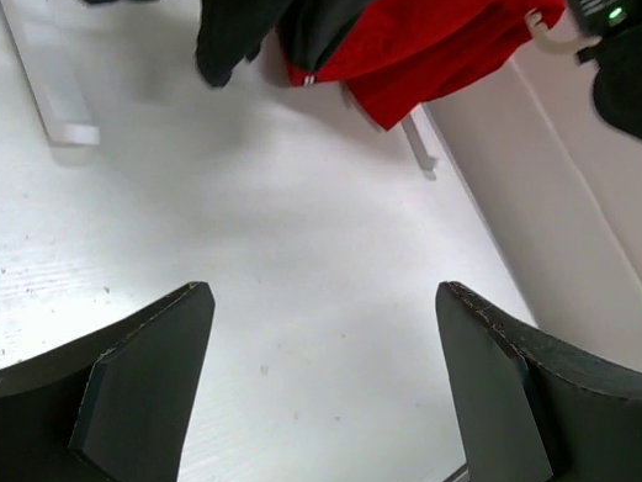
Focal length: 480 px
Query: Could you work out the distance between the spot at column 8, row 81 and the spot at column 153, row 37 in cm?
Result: Approximately 16.3cm.
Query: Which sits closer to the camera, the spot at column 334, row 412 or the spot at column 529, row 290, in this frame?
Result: The spot at column 334, row 412 is the nearer one.
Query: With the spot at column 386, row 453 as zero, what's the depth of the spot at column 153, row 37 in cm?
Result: 6.6cm behind.
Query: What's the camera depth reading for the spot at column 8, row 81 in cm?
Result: Maybe 38.8cm.
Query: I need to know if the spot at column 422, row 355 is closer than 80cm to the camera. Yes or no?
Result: yes
